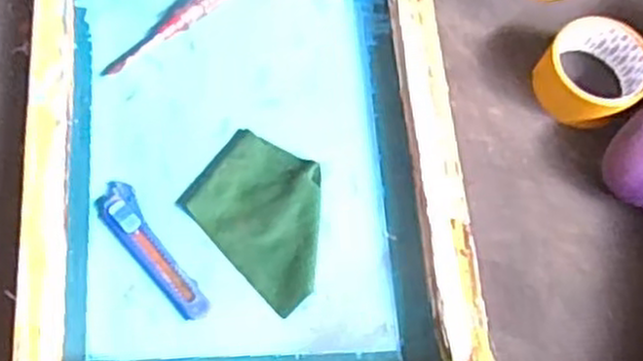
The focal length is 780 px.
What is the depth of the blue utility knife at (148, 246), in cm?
63.5
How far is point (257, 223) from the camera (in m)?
0.641
